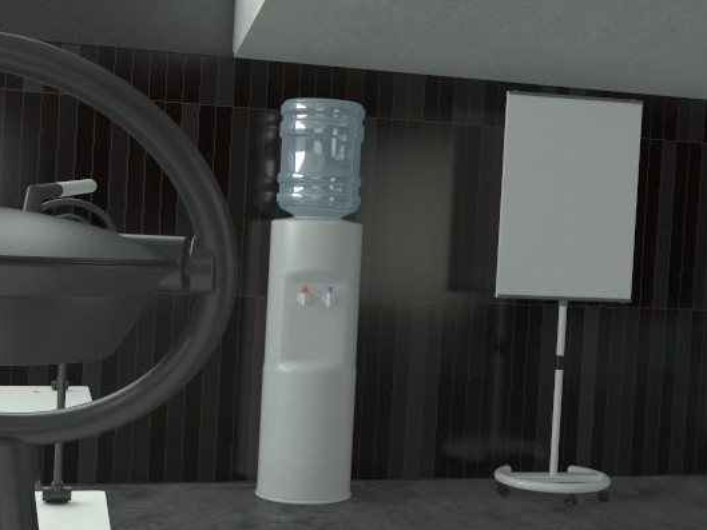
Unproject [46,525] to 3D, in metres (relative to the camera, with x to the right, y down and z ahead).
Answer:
(-0.51, 0.44, 2.00)

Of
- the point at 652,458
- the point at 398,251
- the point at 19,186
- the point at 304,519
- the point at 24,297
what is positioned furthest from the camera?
the point at 652,458

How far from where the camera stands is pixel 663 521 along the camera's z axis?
510cm

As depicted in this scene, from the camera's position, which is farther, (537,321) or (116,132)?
(537,321)

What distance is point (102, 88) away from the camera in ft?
1.09

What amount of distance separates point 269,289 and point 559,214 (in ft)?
4.58

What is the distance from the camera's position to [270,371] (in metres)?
5.24

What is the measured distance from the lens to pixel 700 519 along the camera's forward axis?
5.15 meters

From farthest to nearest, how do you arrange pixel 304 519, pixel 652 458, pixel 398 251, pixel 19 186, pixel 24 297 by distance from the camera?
pixel 652 458 → pixel 398 251 → pixel 19 186 → pixel 304 519 → pixel 24 297

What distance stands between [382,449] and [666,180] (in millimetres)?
2017

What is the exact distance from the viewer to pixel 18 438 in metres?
0.39

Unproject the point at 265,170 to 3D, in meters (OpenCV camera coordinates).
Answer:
(-0.41, -0.44, 5.57)

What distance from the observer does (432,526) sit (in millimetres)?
4855

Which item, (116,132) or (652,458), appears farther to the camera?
(652,458)

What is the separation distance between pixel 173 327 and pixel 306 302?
0.71 metres

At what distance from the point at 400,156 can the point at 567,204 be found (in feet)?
2.75

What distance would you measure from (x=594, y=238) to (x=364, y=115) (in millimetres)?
1235

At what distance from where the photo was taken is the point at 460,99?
19.0 ft

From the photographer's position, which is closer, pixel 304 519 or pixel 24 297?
pixel 24 297

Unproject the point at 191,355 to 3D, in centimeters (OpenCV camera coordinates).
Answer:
(-5, 3, 37)

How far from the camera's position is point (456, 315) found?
582 cm

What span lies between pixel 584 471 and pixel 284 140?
2.17m

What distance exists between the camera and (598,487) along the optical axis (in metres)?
5.38
